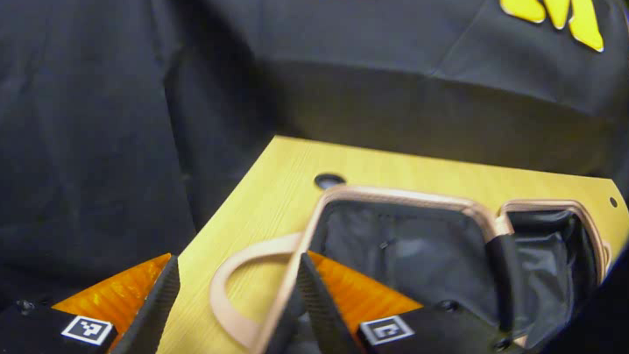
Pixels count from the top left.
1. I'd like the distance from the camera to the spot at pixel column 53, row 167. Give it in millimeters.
roughly 335 mm
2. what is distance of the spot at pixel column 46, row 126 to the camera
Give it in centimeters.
roughly 29.9 cm
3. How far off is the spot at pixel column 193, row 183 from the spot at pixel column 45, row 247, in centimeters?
roughly 39.2 cm
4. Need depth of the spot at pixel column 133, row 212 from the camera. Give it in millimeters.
roughly 474 mm
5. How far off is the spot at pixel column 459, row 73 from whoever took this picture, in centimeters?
roughly 39.6 cm
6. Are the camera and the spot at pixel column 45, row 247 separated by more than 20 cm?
yes
